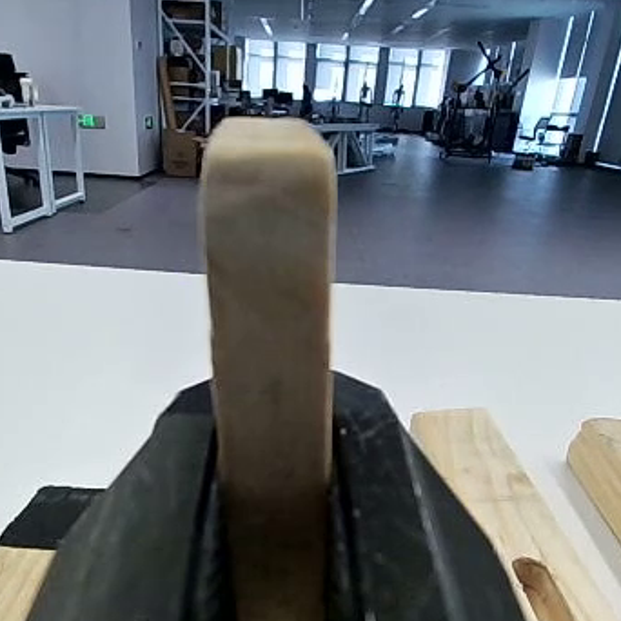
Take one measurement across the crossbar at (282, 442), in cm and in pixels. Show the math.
Actual size ≈ 1.3 cm
Edges: (218, 442), (331, 442)
Size in the image = 331 - 218 = 113 px
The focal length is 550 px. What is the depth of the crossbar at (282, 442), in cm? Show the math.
Depth = focal length × actual size / size in the image = 550 × 1.3 / 113 = 6.3 cm
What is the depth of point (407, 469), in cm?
6.5
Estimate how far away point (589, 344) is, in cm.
35.4
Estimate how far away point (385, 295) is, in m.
0.411
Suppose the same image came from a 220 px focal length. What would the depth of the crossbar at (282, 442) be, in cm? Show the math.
Depth = focal length × actual size / size in the image = 220 × 1.3 / 113 = 2.5 cm
